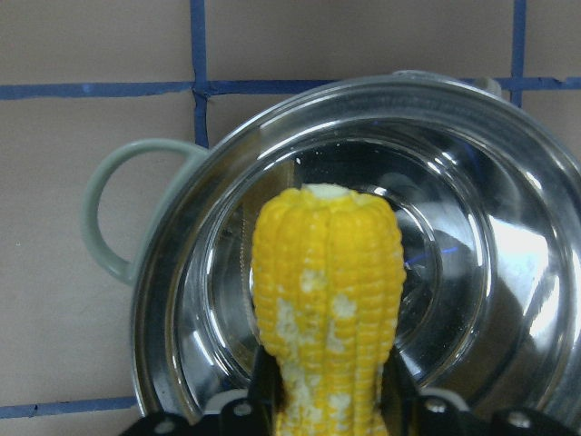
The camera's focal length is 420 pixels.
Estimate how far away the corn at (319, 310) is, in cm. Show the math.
True span ≈ 4.6 cm
Edge pixels: (255, 310), (398, 310)
Span in pixels = 398 − 255 = 143 px
Depth = focal length × true span / span in pixels = 420 × 4.6 / 143 = 13.5 cm
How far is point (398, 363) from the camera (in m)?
0.142
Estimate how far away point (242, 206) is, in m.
0.226
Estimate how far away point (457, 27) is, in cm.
29.4
